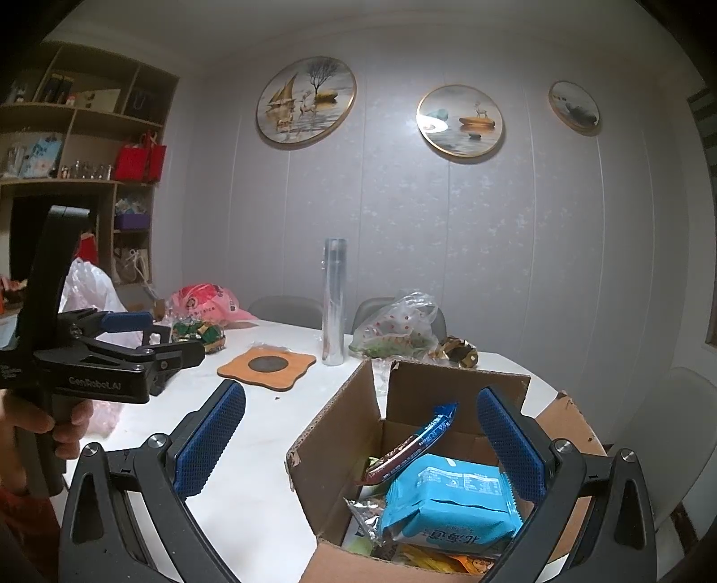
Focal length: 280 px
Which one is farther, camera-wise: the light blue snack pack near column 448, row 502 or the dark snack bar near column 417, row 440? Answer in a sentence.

Of the light blue snack pack near column 448, row 502 and the dark snack bar near column 417, row 440, the camera is farther from the dark snack bar.

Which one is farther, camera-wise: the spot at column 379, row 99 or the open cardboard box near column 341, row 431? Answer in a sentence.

Of the spot at column 379, row 99 and the open cardboard box near column 341, row 431, the camera is farther from the spot at column 379, row 99.

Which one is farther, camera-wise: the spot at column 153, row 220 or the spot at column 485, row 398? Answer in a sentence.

Of the spot at column 153, row 220 and the spot at column 485, row 398, the camera is farther from the spot at column 153, row 220.

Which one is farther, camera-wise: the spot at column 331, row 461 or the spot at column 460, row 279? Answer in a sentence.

Of the spot at column 331, row 461 and the spot at column 460, row 279, the camera is farther from the spot at column 460, row 279.

